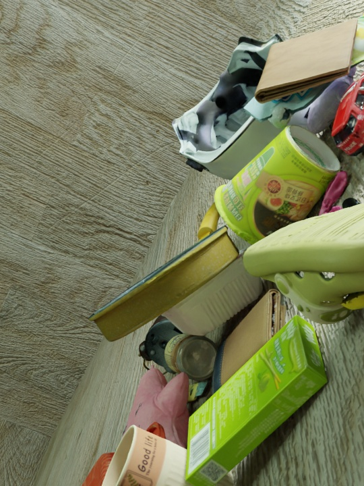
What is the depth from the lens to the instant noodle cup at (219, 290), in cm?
81.2
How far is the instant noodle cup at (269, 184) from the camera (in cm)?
72.8
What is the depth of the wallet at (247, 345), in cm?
67.0
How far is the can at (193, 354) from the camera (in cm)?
85.8
